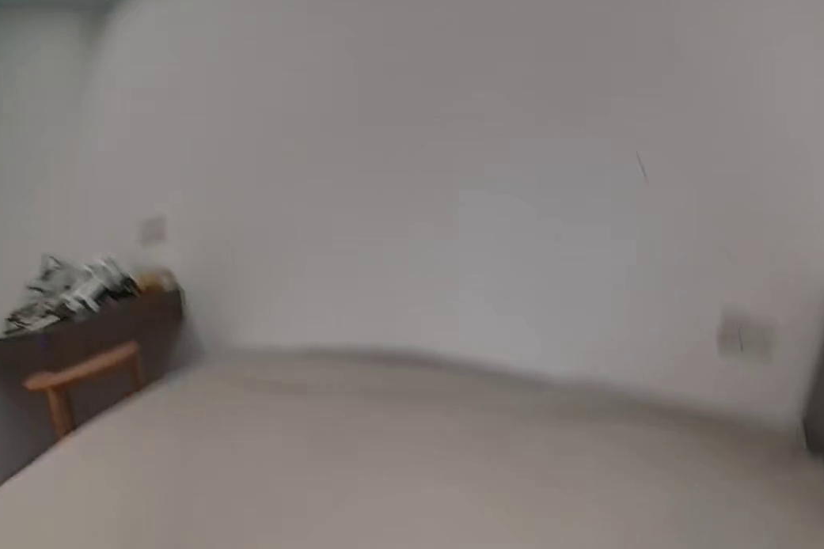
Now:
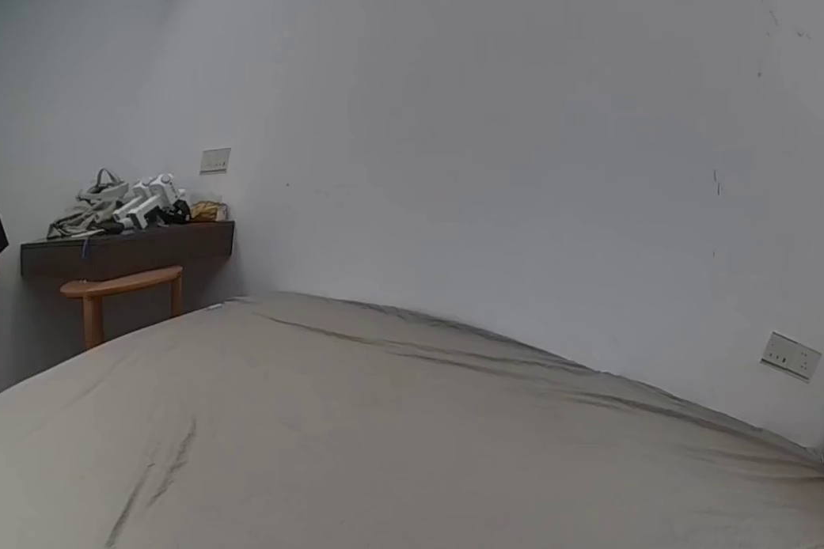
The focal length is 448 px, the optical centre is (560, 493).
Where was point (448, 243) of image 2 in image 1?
[389, 277]
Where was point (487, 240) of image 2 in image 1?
[426, 268]
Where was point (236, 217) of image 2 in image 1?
[182, 282]
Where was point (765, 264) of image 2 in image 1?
[708, 247]
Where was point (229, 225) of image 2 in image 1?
[176, 292]
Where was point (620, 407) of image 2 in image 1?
[579, 417]
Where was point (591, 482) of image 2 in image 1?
[550, 506]
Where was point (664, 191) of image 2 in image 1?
[594, 189]
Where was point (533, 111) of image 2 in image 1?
[452, 131]
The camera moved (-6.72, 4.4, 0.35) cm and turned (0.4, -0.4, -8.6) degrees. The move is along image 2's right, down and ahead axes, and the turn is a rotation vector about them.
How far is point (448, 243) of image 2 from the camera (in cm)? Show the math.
Same point in image 1: (389, 277)
Lens distortion: too large to triangulate
Depth ≈ 119.7 cm
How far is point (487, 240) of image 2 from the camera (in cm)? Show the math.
Same point in image 1: (426, 268)
Lens distortion: too large to triangulate
Depth ≈ 118.2 cm
